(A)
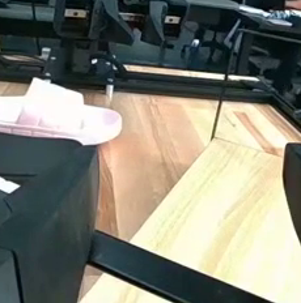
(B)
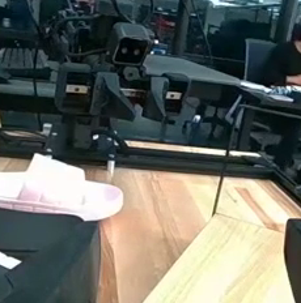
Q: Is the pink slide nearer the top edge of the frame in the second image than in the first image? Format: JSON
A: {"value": "no"}
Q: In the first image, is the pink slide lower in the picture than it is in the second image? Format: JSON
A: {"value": "no"}
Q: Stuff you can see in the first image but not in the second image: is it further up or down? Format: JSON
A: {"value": "down"}
